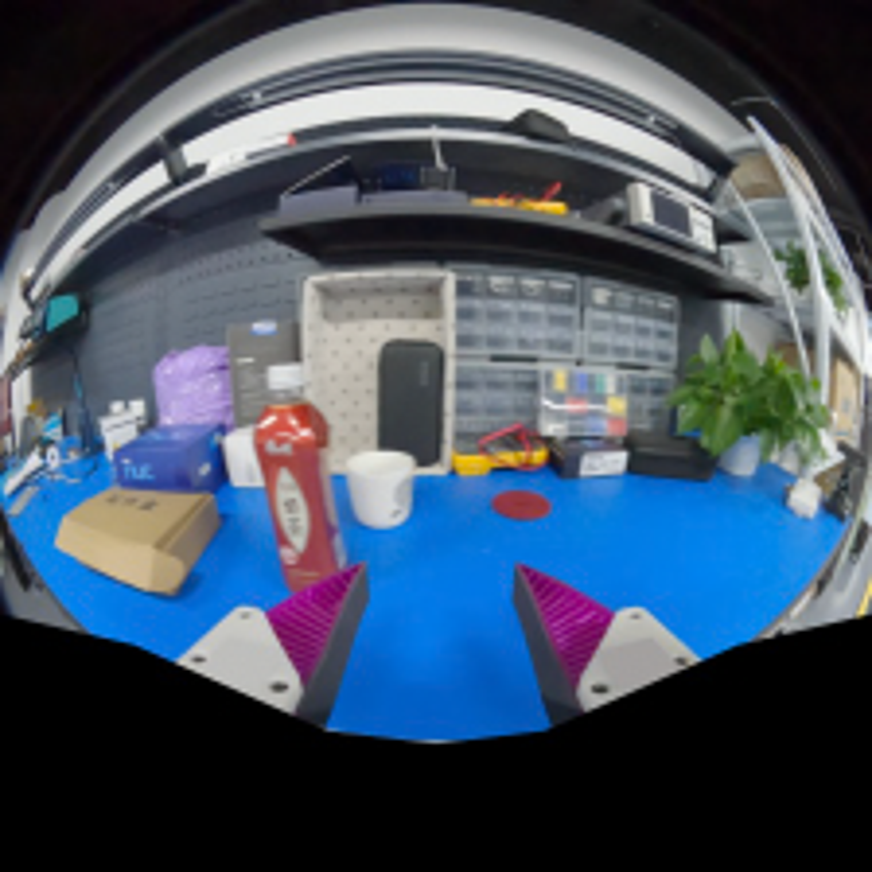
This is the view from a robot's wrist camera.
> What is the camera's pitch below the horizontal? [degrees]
16°.
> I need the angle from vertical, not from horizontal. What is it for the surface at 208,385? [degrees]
13°.
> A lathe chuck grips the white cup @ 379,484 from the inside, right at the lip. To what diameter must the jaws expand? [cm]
7.8 centimeters.
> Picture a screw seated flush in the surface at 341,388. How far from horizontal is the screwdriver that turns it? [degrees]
1°.
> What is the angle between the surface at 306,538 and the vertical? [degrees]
1°.
